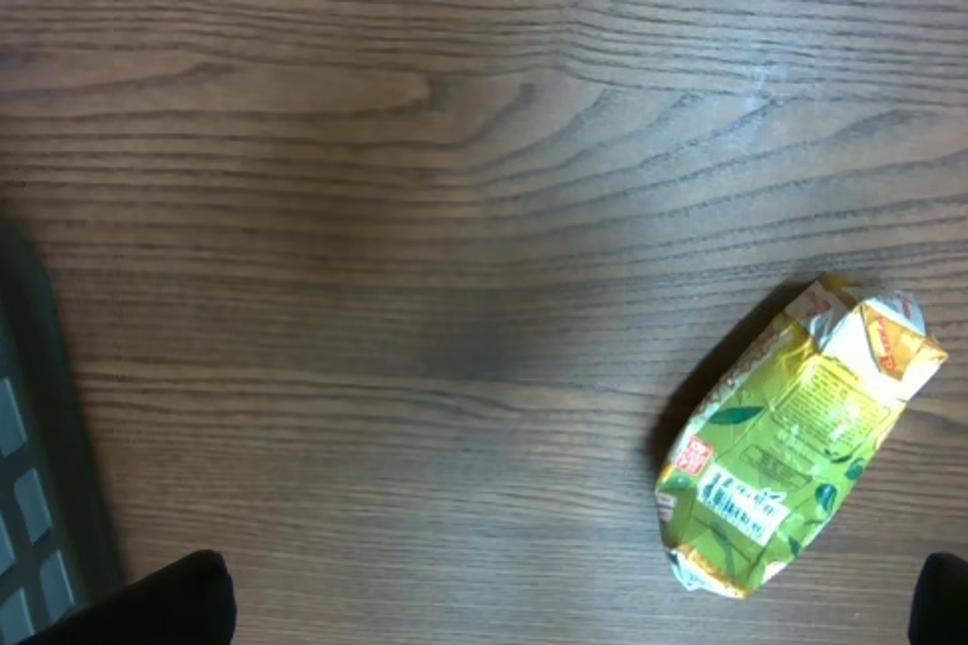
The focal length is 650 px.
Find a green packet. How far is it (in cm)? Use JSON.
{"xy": [787, 429], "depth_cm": 24.5}
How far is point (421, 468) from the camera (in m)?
0.300
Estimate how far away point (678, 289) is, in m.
0.273
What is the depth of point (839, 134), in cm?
25.2
